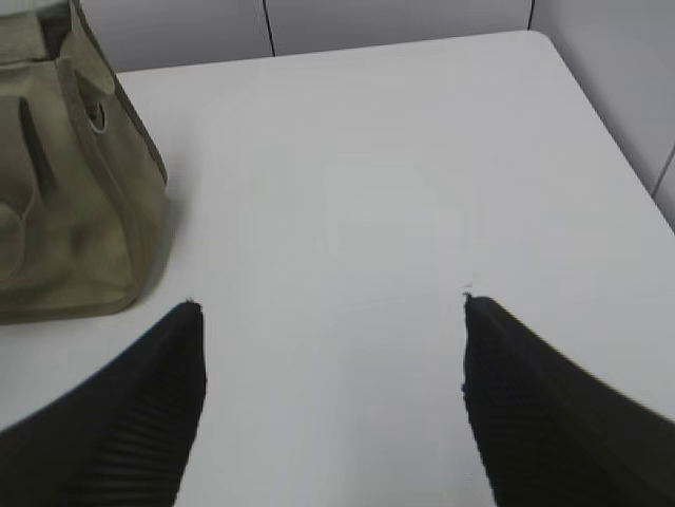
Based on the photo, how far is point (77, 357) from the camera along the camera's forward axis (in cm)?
38.8

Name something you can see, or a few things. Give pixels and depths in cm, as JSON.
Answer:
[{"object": "bag", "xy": [63, 181], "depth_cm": 35.9}]

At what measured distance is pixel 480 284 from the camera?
0.38m

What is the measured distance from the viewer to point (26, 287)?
403mm

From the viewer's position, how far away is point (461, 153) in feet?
1.55

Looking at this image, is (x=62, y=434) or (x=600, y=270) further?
(x=600, y=270)

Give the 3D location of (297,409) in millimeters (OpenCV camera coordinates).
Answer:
(-27, 114, 338)

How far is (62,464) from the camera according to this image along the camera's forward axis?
0.06m

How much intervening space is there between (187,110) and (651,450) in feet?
1.89

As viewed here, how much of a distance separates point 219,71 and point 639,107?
448 millimetres

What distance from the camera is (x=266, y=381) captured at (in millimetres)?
354

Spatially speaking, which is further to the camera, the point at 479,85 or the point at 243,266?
the point at 479,85

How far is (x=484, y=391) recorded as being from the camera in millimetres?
106

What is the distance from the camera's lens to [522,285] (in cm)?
37.5

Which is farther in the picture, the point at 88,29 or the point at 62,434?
the point at 88,29

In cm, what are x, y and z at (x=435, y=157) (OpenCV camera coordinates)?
(8.7, -7.0, 47.5)

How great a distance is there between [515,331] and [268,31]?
0.66 meters

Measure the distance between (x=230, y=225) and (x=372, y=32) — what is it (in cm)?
36.4
